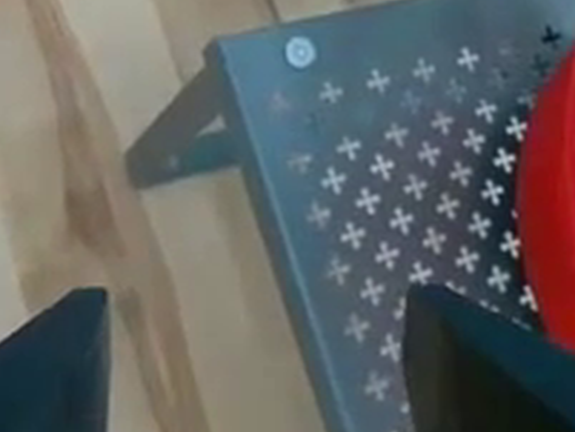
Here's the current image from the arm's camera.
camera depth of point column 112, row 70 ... 38.7 centimeters.
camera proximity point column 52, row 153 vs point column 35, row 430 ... Point column 35, row 430.
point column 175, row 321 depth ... 37.6 centimeters.
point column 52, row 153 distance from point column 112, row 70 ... 4.5 centimeters.
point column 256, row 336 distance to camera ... 38.7 centimeters.
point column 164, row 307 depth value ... 37.5 centimeters.
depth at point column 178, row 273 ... 38.0 centimeters.
